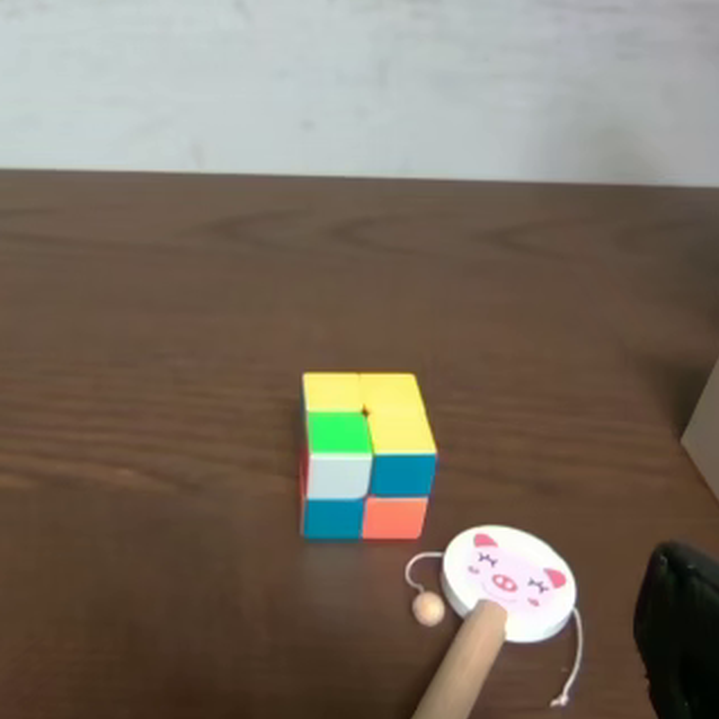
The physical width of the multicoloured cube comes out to 0.050 m.
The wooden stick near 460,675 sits 0.245 m from the camera.
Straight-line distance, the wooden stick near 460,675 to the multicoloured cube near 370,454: 0.081 m.
